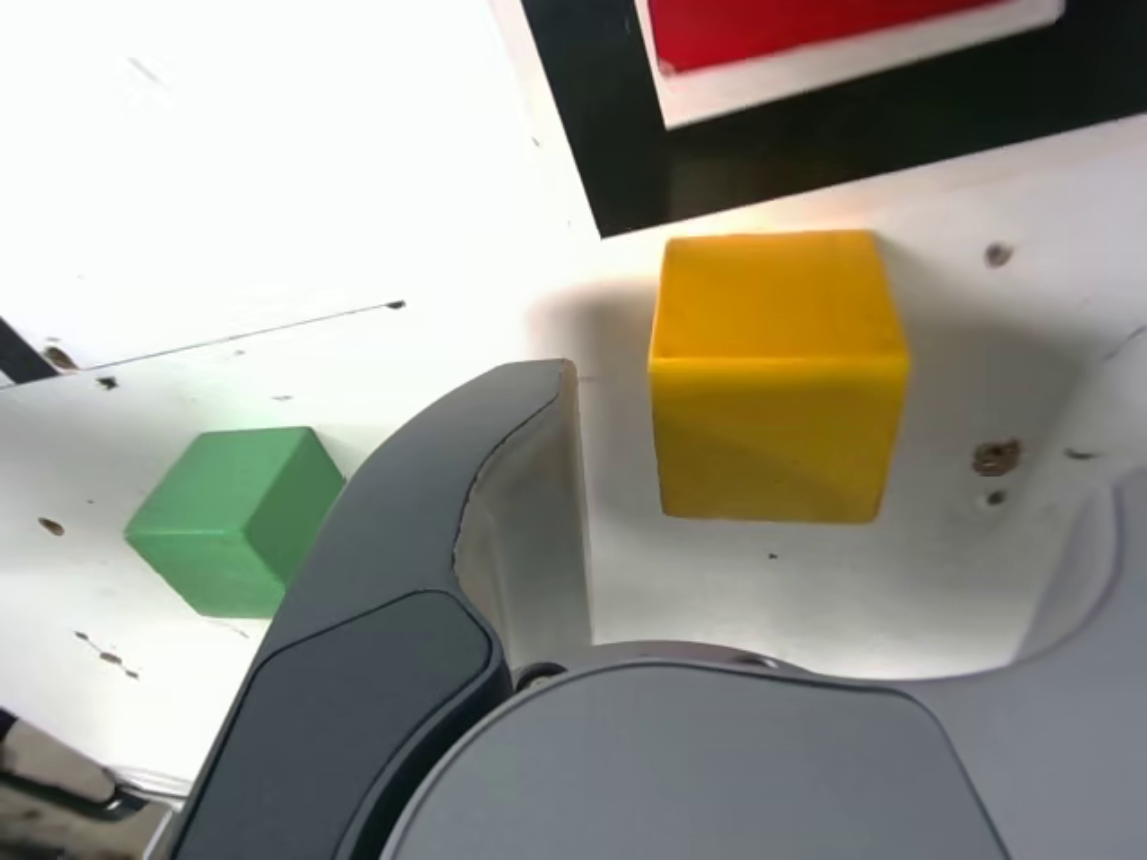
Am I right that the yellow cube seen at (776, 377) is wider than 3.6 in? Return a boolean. false
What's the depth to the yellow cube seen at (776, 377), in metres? 0.108 m
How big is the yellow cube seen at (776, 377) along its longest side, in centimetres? 5.4 cm
